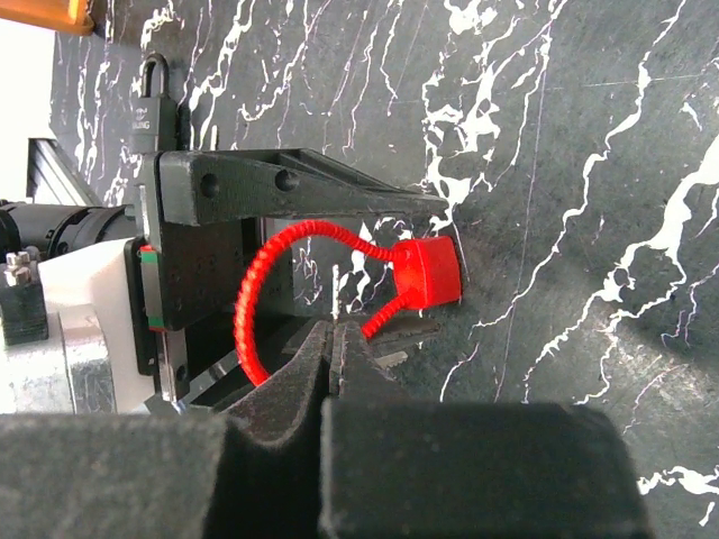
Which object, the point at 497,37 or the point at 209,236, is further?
the point at 497,37

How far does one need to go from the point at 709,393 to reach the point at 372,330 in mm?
135

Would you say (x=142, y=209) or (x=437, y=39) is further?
(x=437, y=39)

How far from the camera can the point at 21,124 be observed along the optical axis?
68.5cm

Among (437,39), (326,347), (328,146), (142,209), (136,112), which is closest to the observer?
(326,347)

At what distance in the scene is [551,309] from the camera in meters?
0.221

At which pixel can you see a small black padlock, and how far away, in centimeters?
[153,101], 40.9 centimeters

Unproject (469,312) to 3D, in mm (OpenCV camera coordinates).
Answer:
(56, 22, 250)

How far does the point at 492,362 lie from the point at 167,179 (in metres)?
0.173

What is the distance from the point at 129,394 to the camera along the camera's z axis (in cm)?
16.9

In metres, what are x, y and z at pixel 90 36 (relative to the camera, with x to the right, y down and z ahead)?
(-0.299, -0.259, 0.539)

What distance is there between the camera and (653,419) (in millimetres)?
197

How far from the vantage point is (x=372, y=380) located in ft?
0.307

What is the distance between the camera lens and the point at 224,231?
7.60 inches

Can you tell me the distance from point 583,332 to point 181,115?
1.204 ft

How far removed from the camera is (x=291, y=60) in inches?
12.63

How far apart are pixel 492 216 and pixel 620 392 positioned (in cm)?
9.6

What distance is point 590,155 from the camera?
8.01 inches
